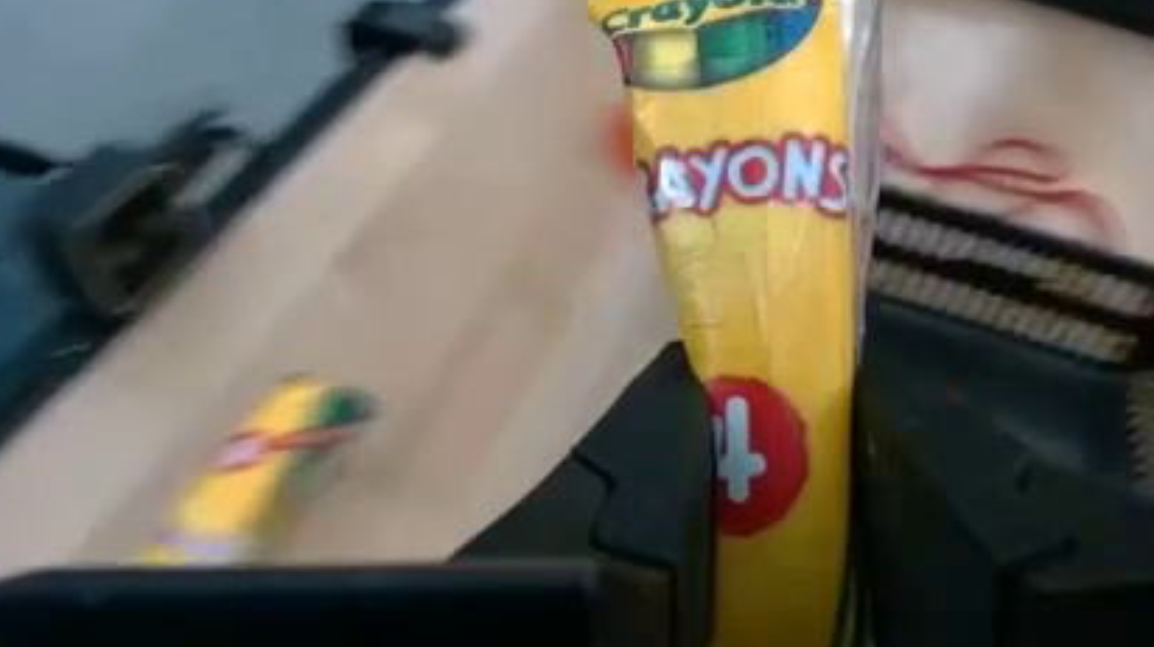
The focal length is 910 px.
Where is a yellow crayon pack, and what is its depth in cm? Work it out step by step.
Location: (264, 474)
Edge pixels: (219, 452), (295, 510)
Size in pixels = √((295 − 219)² + (510 − 452)²) = 96 px
Physical size ≈ 2.8 cm
Depth = focal length × physical size / size in pixels = 910 × 2.8 / 96 = 26.5 cm
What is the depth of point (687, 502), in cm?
6.7
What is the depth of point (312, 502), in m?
0.29
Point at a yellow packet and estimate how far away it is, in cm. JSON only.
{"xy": [743, 32], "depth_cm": 10.2}
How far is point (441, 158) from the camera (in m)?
0.41
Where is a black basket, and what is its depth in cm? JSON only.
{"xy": [1110, 396], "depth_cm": 36.6}
